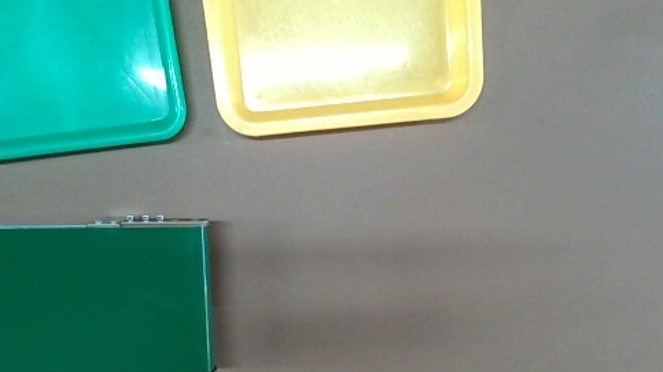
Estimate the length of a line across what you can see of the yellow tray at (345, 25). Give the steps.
True size ~ 26.3 cm
Edges: (207, 30), (480, 19)
Size in the image = sqrt((480 - 207)**2 + (30 - 19)**2) = 273 px
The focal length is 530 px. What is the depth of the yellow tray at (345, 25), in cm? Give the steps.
Depth = focal length * true size / size in the image = 530 * 26.3 / 273 = 51.1 cm
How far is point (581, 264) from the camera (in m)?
0.585
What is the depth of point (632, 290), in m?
0.592
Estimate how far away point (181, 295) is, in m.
0.520
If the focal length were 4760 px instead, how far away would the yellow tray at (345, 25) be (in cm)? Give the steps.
Depth = focal length * true size / size in the image = 4760 * 26.3 / 273 = 458.6 cm
